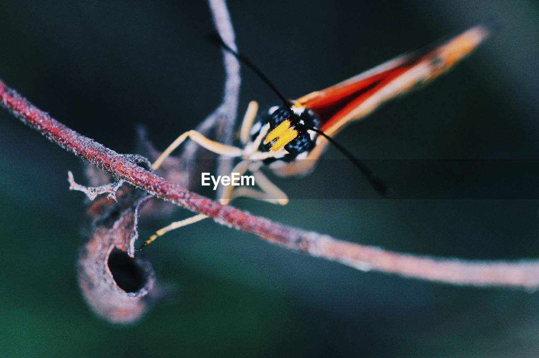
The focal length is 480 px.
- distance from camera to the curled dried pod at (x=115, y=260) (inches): 1.0
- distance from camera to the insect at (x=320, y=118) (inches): 1.3
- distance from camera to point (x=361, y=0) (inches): 1.6
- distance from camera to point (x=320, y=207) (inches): 1.6
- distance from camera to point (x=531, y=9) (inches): 1.4
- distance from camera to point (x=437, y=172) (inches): 1.6
